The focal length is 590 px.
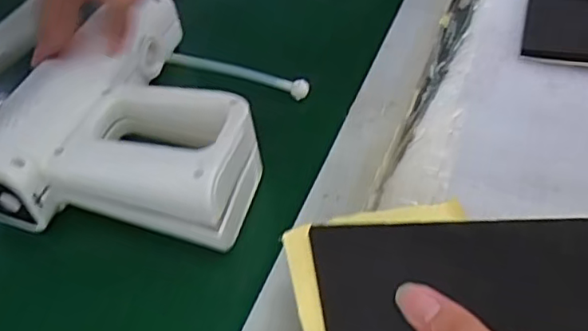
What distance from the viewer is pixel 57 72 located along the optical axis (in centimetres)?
41.0

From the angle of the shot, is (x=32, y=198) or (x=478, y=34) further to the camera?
(x=478, y=34)

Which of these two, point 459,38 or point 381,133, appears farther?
point 459,38

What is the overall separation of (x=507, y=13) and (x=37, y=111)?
0.36 m

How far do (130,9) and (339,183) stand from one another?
7.11 inches

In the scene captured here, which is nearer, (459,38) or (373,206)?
(373,206)

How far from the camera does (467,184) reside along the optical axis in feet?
1.23

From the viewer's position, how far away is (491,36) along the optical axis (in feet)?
1.52

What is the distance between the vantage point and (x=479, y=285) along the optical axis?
0.31 m

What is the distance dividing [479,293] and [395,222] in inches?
2.36

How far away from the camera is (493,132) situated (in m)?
0.40

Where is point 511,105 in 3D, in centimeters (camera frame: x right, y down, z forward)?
(15.4, -4.2, 41.5)

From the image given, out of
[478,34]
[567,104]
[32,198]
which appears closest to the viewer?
[32,198]

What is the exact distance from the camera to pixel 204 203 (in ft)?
1.07

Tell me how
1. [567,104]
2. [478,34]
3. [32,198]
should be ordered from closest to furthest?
1. [32,198]
2. [567,104]
3. [478,34]

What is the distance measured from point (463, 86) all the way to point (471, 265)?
0.16 metres

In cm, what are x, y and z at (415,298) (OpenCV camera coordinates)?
(5.5, 6.0, 26.7)

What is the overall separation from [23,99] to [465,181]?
28.9cm

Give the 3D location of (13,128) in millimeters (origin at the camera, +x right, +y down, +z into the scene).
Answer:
(-173, -23, 371)

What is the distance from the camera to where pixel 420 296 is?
0.876 feet

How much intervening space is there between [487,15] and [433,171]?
17.2 cm

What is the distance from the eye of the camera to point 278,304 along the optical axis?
12.85 inches

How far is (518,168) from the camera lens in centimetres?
38.5
